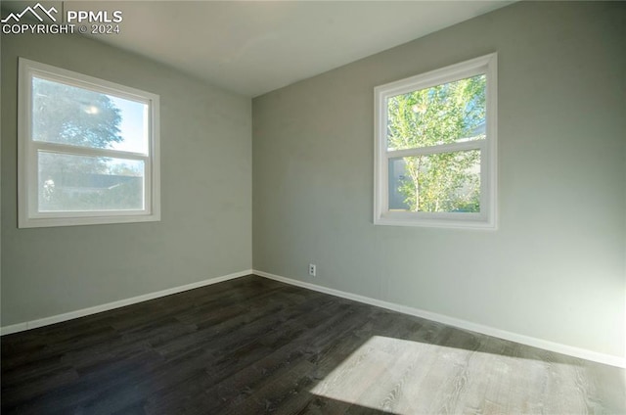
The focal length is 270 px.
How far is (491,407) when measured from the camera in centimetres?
149

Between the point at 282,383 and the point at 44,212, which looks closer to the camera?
the point at 282,383

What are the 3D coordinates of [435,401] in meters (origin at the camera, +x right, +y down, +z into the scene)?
(0.71, 1.12, 1.54)

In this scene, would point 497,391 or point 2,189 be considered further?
point 2,189

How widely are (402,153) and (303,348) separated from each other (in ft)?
6.91

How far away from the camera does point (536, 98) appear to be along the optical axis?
209 cm

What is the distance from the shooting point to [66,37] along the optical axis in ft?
8.38

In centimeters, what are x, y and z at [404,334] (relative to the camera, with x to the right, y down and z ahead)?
(79, 110, 231)

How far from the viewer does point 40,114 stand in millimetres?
2457

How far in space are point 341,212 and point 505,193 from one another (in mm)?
1630

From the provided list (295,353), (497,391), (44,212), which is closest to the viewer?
(497,391)

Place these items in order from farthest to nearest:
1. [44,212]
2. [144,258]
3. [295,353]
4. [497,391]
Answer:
[144,258] > [44,212] > [295,353] > [497,391]

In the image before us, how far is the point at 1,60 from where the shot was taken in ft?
7.32

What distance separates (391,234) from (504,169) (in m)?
1.15

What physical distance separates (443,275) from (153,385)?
246cm

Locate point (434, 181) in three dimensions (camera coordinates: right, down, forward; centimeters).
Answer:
(122, -26, 266)

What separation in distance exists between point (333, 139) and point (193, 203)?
2028 millimetres

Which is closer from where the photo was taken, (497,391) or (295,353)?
(497,391)

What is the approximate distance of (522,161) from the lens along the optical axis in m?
2.16

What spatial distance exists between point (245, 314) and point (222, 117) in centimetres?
272

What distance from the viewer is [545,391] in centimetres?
162

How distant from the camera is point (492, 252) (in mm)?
2299

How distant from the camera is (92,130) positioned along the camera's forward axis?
2.74 meters
